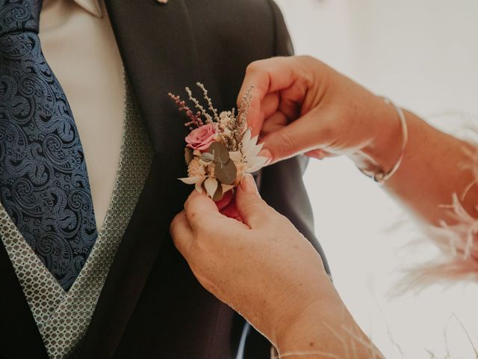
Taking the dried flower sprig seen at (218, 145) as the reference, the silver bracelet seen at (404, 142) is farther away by 94 millimeters.
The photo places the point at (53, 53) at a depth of 579 millimeters.
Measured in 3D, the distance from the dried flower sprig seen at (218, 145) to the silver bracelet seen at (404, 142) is 181 millimeters.
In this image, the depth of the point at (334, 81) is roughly 578 millimeters.
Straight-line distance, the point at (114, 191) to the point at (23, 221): 70 millimeters.
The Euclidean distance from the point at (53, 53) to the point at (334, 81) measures 232 millimeters.
